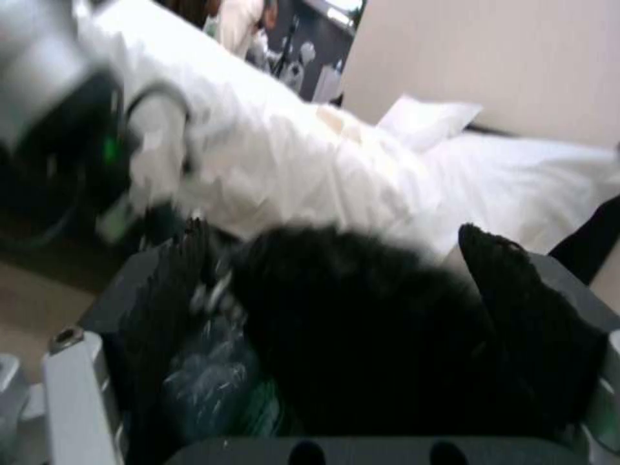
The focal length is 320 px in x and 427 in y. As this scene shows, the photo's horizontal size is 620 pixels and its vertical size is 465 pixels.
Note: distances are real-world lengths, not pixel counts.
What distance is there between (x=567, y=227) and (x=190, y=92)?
100.0 cm

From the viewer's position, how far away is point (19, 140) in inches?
6.86

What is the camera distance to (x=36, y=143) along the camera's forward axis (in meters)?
0.175

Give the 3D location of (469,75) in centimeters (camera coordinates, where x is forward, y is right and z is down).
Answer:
(173.7, 88.6, -65.9)

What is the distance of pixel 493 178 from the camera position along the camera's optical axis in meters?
0.972

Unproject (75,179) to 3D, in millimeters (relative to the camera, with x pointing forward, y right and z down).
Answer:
(189, -142, -25)

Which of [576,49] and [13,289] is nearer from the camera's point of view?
[13,289]

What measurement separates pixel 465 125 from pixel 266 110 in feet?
3.901

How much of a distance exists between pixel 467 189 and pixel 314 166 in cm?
59.6

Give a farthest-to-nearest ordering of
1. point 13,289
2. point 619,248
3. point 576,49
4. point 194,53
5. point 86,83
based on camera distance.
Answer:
point 576,49 → point 619,248 → point 13,289 → point 194,53 → point 86,83

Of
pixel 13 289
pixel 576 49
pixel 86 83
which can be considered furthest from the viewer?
pixel 576 49

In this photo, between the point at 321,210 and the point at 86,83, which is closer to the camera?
the point at 86,83

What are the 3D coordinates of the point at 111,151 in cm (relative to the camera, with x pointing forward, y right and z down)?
(19.2, -12.2, -3.8)

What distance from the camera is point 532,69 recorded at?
1348mm

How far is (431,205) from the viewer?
67.4 cm

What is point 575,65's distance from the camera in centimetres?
117.3

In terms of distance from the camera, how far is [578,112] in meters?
1.107

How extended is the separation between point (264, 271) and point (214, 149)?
1.320 ft

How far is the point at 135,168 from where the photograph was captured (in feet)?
0.654

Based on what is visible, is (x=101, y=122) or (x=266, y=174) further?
(x=266, y=174)

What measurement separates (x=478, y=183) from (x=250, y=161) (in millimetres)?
747

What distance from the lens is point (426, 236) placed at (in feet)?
2.124

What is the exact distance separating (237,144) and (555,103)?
1260 millimetres
